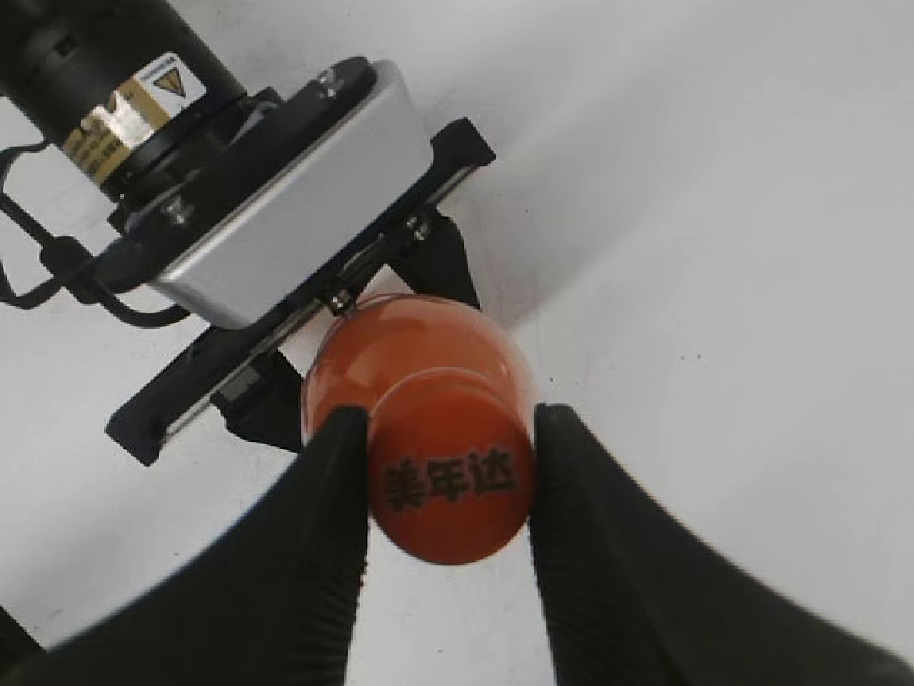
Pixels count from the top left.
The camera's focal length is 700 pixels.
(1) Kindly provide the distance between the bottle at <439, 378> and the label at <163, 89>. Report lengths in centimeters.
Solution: about 13.0 centimeters
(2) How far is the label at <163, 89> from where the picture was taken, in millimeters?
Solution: about 195 millimeters
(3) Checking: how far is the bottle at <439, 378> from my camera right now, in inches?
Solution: about 4.8 inches
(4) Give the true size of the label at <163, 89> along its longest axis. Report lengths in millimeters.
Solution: about 43 millimeters
